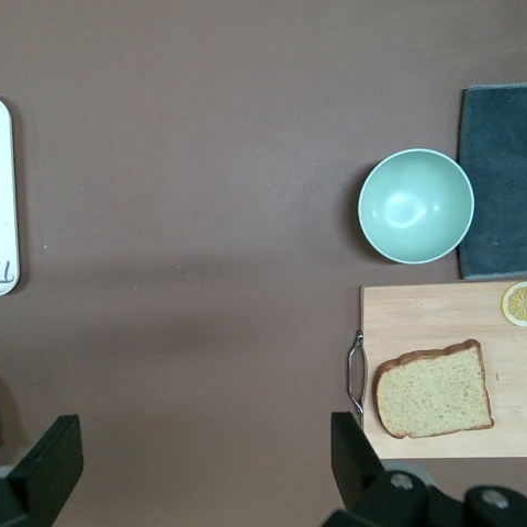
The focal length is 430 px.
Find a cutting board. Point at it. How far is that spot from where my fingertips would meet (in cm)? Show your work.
Where the fingertips would meet: at (207, 419), depth ~ 16.4 cm
Cutting board: at (404, 317), depth ~ 54.8 cm
Ahead = object depth - fingertip depth = 54.8 - 16.4 = 38.4 cm
Right of the fingertips ~ 23.0 cm
Down from the fingertips ~ 0.8 cm
Straight-line distance = sqrt(ahead**2 + right**2 + down**2) = sqrt(38.4**2 + 23.0**2 + 0.8**2) = 44.8 cm
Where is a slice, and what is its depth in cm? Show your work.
Location: (432, 394)
Opposite edges: (376, 401), (484, 382)
Size in pixels = sqrt((484 - 376)**2 + (401 - 382)**2) = 110 px
True size ~ 13.6 cm
Distance from the camera = focal length * true size / size in pixels = 430 * 13.6 / 110 = 53.2 cm
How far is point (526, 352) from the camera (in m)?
0.55
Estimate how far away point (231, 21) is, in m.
0.53
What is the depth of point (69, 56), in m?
0.54
